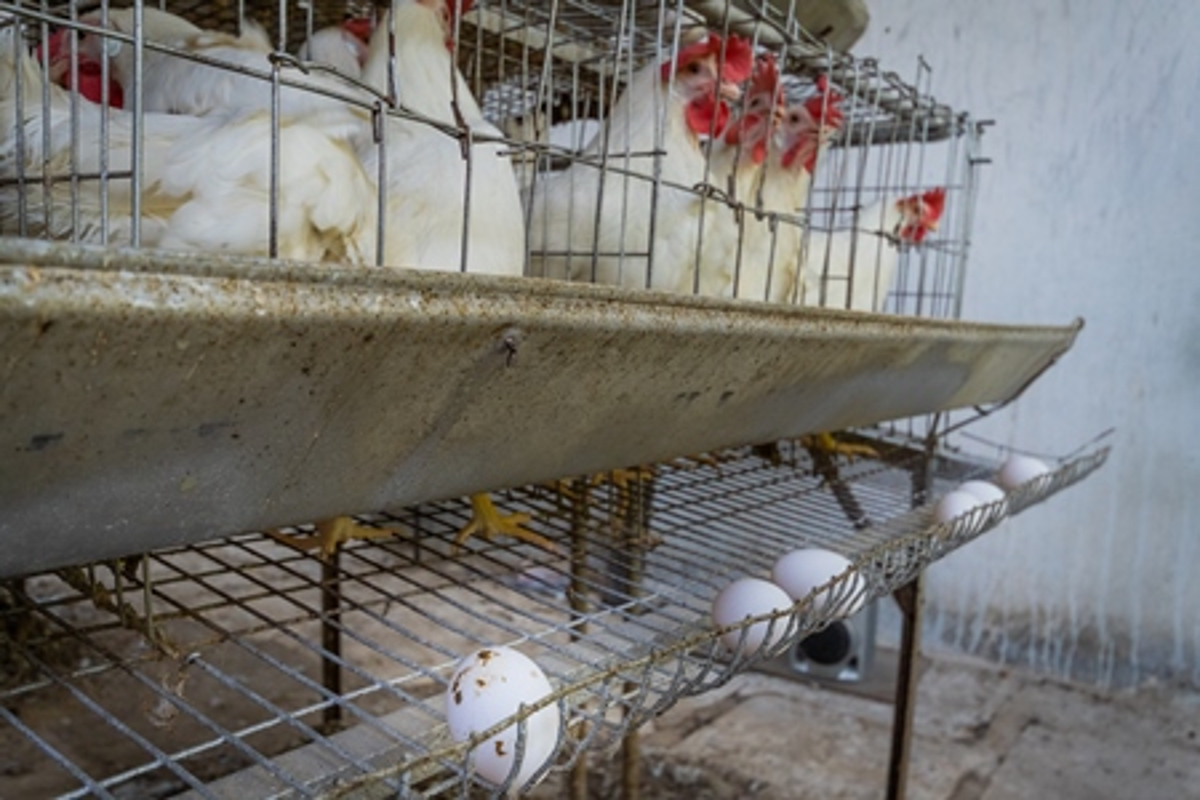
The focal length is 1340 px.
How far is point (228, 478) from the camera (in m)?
0.47
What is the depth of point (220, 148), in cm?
62.2
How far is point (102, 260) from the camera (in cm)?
41.4
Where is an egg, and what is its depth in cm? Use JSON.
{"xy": [500, 702], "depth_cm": 52.0}
